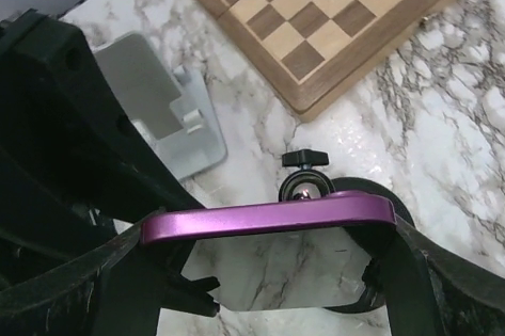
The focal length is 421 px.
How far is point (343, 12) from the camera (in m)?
0.39
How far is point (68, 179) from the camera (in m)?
0.18
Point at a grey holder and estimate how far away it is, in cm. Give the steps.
Pixel: (168, 110)
Endpoints: (126, 34), (209, 167)
Apparent size = √((209 − 126)² + (167 − 34)²) = 157 px
Physical size ≈ 14.1 cm
Distance = focal length × physical size ÷ apparent size = 421 × 14.1 ÷ 157 = 37.8 cm
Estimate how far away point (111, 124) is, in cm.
16.0
